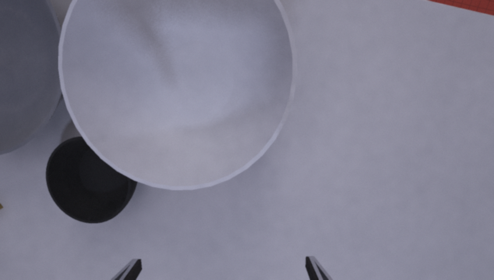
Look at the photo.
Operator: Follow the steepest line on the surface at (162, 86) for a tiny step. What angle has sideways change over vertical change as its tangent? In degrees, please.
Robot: 90 deg
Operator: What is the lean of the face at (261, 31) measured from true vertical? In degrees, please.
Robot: 35 deg
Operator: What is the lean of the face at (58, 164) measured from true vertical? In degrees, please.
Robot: 13 deg
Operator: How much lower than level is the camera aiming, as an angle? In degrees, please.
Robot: 81 deg
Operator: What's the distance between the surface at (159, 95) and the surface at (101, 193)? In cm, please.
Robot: 11.8 centimetres
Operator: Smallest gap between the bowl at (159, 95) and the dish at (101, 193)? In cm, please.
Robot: 1.5 centimetres
